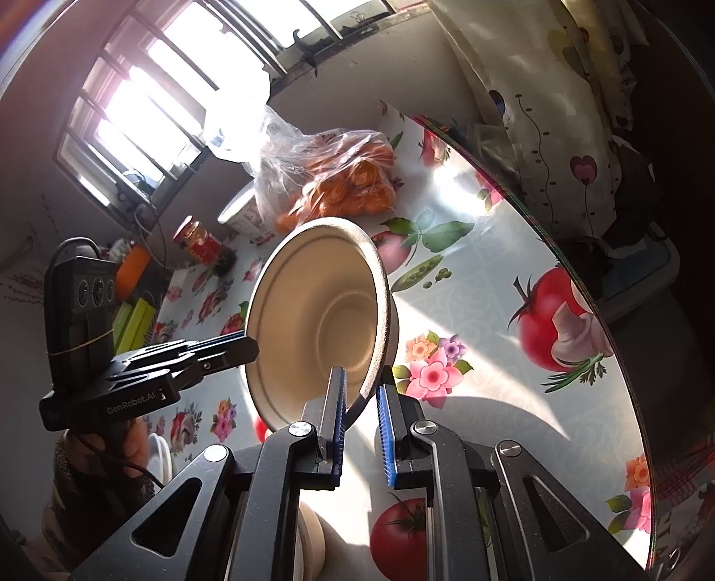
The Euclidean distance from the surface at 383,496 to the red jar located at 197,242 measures 0.52 m.
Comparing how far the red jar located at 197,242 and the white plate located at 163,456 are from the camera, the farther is the red jar.
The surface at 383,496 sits 0.15 m from the camera.
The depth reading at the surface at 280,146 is 0.26 m.
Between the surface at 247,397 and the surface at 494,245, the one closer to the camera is the surface at 494,245.
